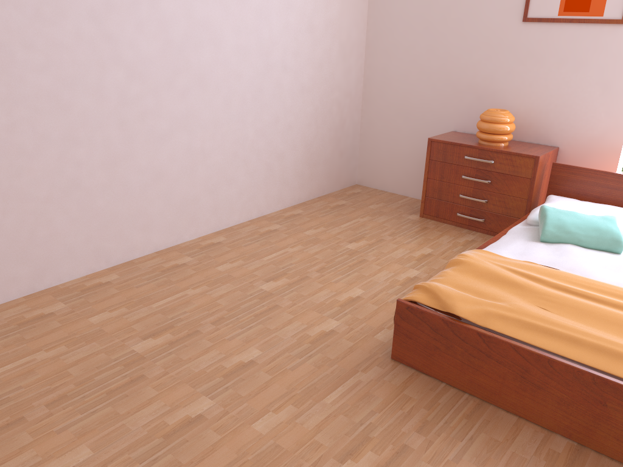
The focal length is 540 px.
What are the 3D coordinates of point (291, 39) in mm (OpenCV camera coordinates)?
(-142, -1395, 3884)

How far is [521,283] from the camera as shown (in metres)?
2.37

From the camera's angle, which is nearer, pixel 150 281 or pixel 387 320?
pixel 387 320

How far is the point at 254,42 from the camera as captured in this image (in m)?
3.62

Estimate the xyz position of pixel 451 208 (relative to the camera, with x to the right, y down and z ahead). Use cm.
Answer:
(104, -18, 403)

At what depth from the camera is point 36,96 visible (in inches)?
103

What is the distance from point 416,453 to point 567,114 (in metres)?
2.82

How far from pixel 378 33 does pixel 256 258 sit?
91.2 inches

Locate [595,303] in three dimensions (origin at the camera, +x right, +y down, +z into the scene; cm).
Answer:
(118, 29, 224)

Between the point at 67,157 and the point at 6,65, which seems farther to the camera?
the point at 67,157

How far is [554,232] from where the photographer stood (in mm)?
2883

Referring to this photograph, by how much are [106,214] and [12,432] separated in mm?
1434

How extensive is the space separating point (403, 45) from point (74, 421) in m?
3.64

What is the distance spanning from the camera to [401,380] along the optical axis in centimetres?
225

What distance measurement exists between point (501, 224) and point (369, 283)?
4.22 ft

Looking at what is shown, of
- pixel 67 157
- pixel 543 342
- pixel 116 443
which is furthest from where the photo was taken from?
pixel 67 157

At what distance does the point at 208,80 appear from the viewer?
341 centimetres

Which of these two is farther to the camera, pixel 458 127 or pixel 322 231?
pixel 458 127

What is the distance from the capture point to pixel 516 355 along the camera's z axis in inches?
78.8

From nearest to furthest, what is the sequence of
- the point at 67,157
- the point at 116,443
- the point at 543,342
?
the point at 116,443
the point at 543,342
the point at 67,157

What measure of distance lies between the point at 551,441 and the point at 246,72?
2.81 meters

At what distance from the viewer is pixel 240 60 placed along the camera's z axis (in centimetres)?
356

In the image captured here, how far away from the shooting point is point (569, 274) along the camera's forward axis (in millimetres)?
2476
